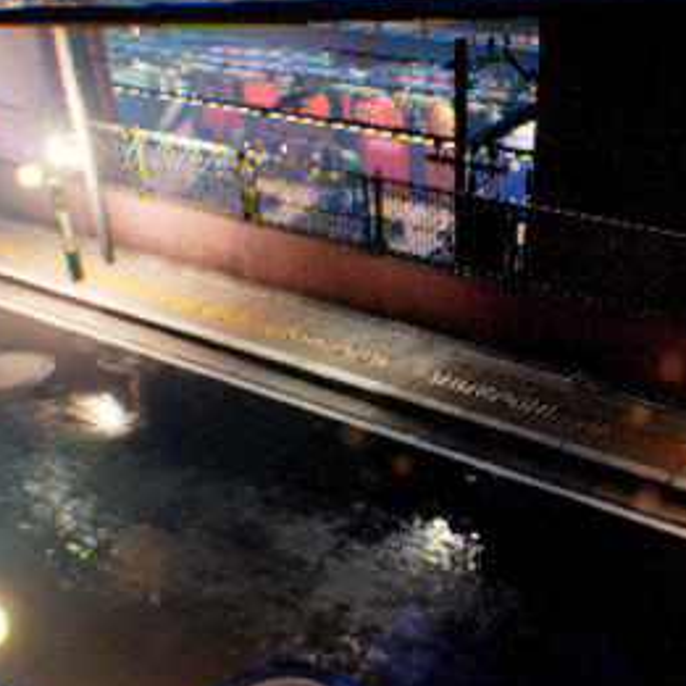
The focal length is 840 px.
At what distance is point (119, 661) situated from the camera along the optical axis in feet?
25.2

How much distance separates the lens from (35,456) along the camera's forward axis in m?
10.9

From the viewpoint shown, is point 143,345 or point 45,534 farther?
point 143,345

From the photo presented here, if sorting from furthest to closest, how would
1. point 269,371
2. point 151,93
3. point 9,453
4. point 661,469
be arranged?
point 151,93, point 269,371, point 9,453, point 661,469

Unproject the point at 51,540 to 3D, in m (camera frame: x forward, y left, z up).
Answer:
(9.37, 2.91, -2.10)

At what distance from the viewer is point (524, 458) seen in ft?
33.0

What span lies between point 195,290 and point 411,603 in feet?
27.6

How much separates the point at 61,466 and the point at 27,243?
26.4 ft

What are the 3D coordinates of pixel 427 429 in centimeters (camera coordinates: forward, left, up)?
(1084, -113, -115)

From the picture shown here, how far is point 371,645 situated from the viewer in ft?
24.6

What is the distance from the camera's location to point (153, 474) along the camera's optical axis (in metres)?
10.4

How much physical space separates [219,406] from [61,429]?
1.89 meters

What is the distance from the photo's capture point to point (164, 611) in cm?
821

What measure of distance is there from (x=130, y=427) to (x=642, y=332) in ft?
22.1

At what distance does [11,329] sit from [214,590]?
7.53 meters

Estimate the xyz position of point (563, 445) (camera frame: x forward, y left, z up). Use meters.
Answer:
(9.90, -2.71, -1.26)

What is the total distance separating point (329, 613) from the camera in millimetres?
7937

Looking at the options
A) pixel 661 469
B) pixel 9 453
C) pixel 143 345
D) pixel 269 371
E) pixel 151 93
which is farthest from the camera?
pixel 151 93

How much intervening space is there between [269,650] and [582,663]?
2801 mm

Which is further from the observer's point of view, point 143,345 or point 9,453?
point 143,345

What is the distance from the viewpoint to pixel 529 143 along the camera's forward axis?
35986mm

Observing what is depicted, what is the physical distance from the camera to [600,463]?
9514 mm

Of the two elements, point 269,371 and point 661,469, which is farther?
point 269,371
